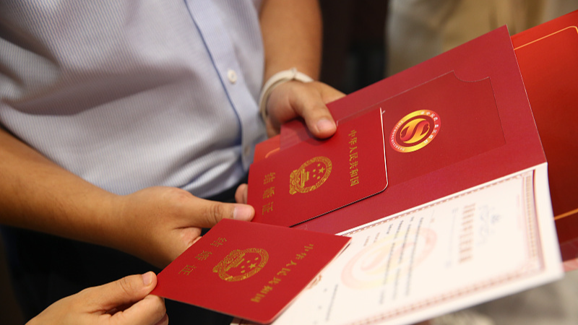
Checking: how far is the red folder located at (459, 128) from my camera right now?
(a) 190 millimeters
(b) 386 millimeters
b
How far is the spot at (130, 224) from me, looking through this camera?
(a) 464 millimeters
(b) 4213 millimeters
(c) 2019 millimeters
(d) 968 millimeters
a
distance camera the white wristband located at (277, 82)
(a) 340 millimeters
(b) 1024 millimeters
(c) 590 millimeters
c
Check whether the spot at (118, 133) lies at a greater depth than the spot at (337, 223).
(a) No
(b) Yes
b
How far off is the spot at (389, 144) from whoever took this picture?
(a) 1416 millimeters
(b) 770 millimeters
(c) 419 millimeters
c
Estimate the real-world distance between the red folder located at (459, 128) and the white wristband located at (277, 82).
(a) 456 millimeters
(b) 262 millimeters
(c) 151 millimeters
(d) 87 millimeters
b
